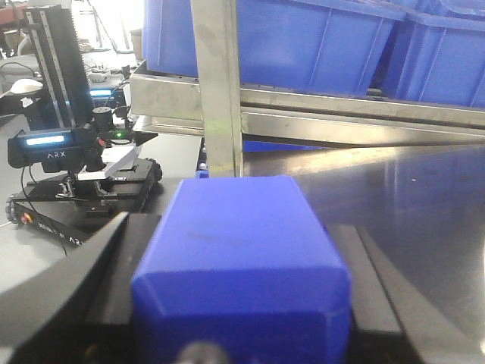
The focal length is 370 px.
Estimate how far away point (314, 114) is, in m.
0.651
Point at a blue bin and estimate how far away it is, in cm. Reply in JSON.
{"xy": [241, 271], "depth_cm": 7.1}
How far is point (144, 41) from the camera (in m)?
0.655
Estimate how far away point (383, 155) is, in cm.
62.6
